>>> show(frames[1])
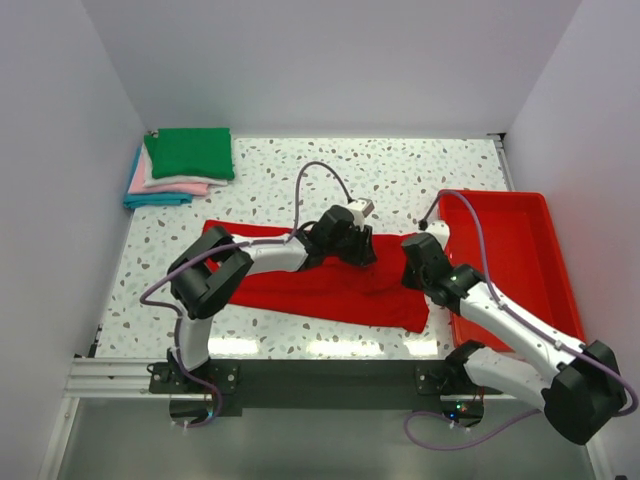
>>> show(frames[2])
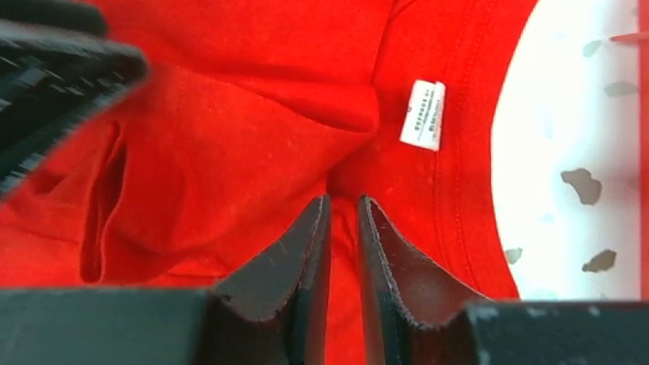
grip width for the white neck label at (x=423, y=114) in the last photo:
0.6 inches
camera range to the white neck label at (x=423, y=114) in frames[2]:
7.6 inches
